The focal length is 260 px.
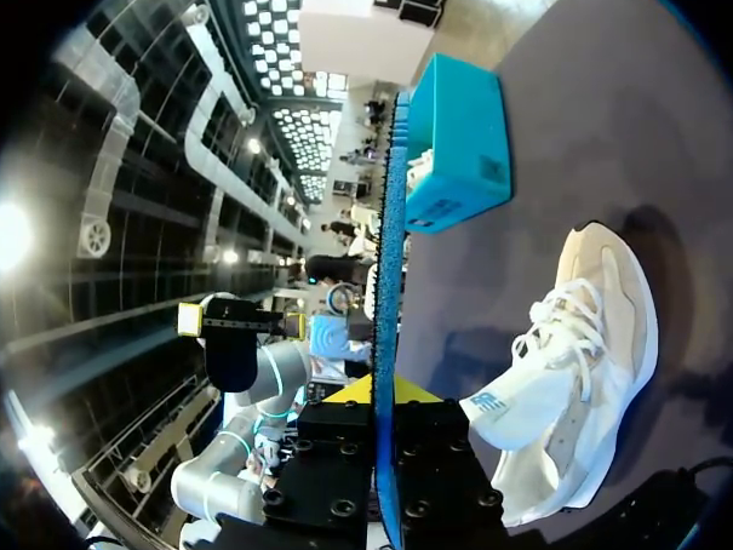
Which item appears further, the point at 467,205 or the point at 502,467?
the point at 467,205

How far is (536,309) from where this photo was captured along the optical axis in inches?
6.57

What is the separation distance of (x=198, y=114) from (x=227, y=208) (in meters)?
2.796

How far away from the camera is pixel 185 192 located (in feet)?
14.416

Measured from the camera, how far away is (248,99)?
535.7 centimetres

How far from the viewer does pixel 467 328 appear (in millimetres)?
450

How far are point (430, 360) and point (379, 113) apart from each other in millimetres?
6765

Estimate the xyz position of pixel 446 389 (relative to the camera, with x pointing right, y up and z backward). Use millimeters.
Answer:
(170, -247, -491)

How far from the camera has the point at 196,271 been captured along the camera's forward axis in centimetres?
530.8

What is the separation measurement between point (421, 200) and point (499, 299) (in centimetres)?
22.0

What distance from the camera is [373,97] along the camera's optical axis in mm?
5394

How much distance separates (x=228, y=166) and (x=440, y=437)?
7.282 m

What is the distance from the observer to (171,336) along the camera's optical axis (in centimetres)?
441.8

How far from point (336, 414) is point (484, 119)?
46.1cm

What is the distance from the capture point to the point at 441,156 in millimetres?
328

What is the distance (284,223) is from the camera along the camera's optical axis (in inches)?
302.99

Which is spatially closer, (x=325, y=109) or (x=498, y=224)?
(x=498, y=224)

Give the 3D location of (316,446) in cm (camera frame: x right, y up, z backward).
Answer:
(-1.7, -5.4, -6.7)

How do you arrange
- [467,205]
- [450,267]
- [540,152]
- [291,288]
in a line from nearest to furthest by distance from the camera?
[540,152]
[467,205]
[450,267]
[291,288]

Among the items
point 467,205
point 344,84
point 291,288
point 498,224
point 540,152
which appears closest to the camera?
point 540,152

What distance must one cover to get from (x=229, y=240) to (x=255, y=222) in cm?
121.0

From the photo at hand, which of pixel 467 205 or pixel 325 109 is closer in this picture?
pixel 467 205

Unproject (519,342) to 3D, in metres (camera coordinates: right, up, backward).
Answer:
(0.125, -0.055, -0.178)
